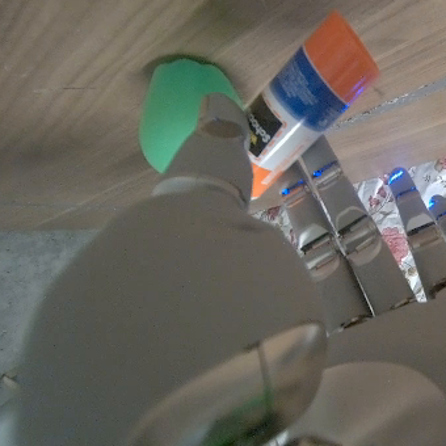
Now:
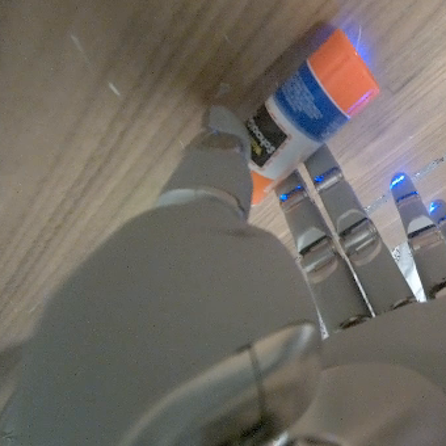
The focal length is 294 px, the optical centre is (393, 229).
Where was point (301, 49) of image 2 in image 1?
out of view
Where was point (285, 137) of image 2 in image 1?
moved
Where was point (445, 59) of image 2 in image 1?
out of view
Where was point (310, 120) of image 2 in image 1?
moved
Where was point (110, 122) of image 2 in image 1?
out of view
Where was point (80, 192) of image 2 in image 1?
out of view
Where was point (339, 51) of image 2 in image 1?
moved
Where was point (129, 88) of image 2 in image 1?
out of view
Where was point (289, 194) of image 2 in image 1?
moved
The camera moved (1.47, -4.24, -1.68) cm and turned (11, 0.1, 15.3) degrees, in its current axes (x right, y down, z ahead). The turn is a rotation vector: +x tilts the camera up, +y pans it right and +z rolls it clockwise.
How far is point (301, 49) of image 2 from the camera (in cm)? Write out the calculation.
In image 1: out of view, so can't triangulate
Estimated depth ≈ 12.8 cm
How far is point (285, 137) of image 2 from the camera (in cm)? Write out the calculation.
In image 1: it moved, so can't triangulate
Estimated depth ≈ 11.8 cm
